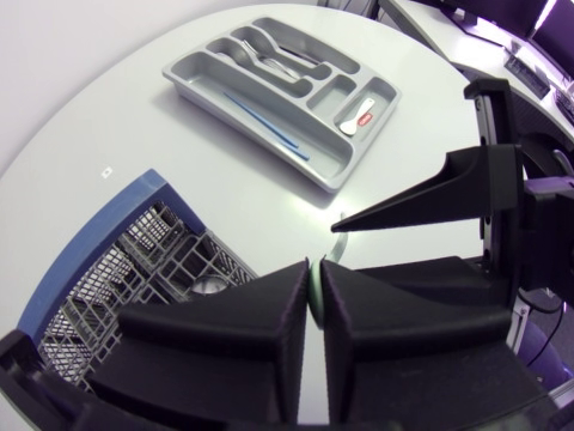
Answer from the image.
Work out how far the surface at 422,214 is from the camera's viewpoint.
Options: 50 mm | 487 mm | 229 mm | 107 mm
107 mm

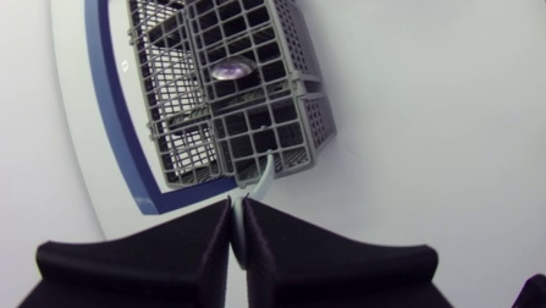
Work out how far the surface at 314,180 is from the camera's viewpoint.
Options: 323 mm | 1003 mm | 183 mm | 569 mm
323 mm

